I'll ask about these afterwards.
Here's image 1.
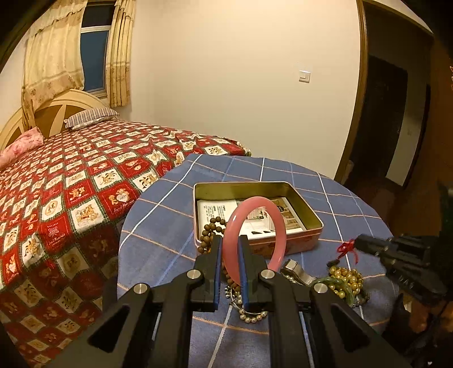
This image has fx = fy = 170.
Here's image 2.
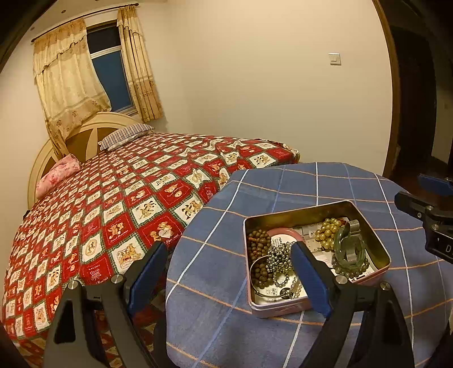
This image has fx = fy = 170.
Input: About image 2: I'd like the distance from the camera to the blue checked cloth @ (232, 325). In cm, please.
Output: about 17.3 cm
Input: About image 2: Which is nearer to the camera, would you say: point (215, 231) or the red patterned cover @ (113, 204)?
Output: point (215, 231)
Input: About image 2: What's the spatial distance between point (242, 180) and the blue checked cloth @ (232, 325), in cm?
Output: about 32.1 cm
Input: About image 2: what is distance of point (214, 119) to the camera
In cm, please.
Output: about 207.9 cm
